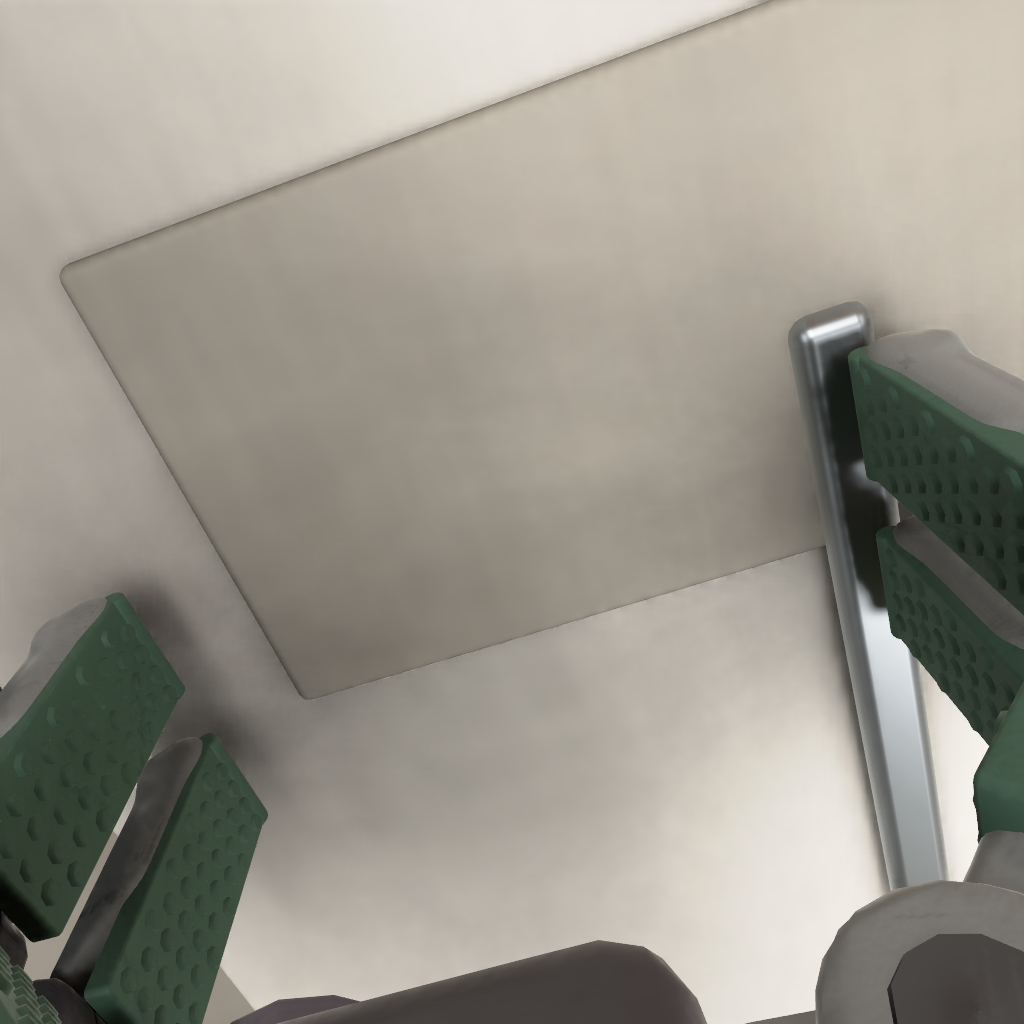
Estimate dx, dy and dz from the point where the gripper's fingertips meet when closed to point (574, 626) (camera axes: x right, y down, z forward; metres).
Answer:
(0.009, 0.004, 0.013)

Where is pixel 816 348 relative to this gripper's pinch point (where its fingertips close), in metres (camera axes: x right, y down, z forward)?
(0.042, -0.039, -0.015)

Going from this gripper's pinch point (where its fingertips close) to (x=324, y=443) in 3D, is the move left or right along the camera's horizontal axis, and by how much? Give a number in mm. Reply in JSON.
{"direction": "left", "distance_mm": 30}

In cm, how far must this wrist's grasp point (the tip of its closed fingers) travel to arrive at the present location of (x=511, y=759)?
4.1

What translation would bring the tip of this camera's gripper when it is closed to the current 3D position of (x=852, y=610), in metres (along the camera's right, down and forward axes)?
(0.056, 0.001, 0.007)

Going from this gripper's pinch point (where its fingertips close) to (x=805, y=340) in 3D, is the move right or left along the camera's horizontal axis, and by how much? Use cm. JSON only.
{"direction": "right", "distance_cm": 4.0}

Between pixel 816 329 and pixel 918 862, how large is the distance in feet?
0.379

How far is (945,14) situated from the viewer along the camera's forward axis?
105 millimetres

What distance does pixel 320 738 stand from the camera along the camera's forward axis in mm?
157

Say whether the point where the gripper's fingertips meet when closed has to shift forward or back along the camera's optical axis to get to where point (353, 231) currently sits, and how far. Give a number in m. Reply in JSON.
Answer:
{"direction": "back", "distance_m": 0.022}

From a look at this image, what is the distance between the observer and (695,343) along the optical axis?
0.402 ft

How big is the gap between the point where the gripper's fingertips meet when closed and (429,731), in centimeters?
3.8

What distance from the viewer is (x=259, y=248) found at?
0.374 ft

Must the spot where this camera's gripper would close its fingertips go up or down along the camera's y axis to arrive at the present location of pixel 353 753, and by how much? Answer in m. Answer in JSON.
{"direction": "down", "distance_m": 0.030}

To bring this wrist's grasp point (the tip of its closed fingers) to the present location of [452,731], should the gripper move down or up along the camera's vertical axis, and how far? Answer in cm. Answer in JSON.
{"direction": "down", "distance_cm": 2.5}

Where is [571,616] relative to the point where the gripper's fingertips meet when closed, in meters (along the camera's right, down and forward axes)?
(0.009, 0.002, 0.008)

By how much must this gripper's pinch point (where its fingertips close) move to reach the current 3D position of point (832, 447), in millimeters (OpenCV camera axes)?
(47, -25, -8)

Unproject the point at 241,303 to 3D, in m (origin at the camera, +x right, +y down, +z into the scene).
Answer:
(-0.037, -0.029, 0.117)
